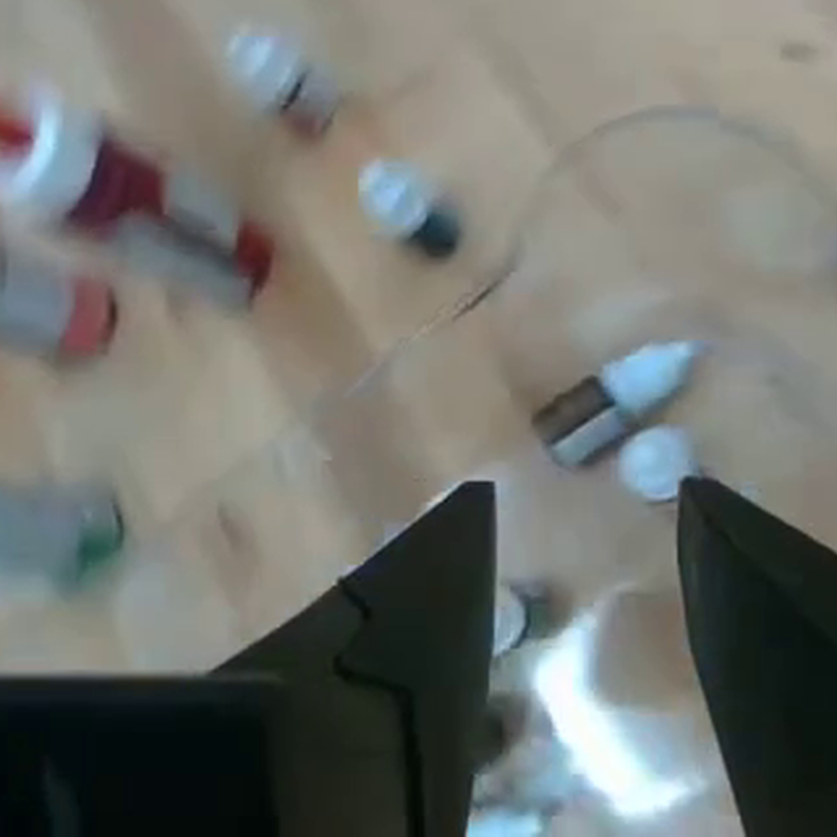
The distance separating the red bottle at <66, 173> from the fingertips is 8 inches.
